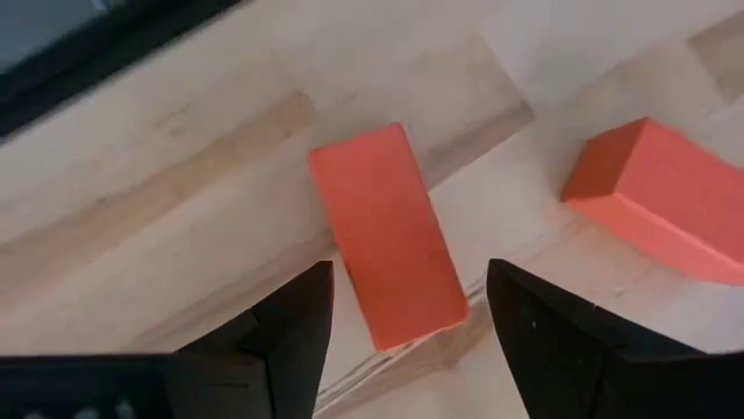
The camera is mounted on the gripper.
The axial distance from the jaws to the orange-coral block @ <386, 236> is 7 mm.
